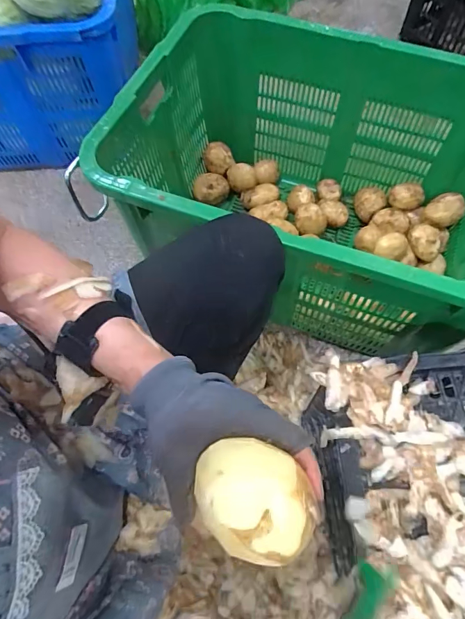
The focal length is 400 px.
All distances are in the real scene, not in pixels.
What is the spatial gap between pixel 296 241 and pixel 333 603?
0.529 metres

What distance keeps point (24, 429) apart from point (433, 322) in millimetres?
546

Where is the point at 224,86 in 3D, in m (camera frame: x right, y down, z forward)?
(-0.017, -0.498, 0.883)

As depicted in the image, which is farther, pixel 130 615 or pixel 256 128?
pixel 256 128

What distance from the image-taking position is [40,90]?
85.7 centimetres

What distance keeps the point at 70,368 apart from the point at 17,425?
98 mm

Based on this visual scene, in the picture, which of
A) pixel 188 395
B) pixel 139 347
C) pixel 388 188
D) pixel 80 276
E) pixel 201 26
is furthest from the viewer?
pixel 388 188

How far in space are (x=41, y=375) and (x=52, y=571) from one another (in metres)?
0.173

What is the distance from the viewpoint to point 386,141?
2.809ft

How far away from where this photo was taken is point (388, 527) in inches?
17.23

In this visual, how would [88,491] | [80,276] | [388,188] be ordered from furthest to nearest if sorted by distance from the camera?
[388,188] → [88,491] → [80,276]

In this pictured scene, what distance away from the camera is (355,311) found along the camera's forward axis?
2.094ft

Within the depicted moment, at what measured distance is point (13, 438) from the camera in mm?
375

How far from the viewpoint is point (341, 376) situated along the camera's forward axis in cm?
48.8

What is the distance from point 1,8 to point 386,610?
1.059 meters

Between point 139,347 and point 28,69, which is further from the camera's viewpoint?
point 28,69

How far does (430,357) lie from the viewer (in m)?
0.496

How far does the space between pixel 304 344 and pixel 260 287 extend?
44.1cm

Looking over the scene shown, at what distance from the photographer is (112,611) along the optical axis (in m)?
0.420

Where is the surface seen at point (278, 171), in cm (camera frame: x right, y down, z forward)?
(11.6, -34.5, 98.7)

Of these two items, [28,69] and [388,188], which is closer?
[28,69]

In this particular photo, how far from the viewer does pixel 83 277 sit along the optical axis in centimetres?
35.0

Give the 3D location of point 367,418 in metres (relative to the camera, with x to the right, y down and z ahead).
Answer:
(0.162, 0.129, 0.480)
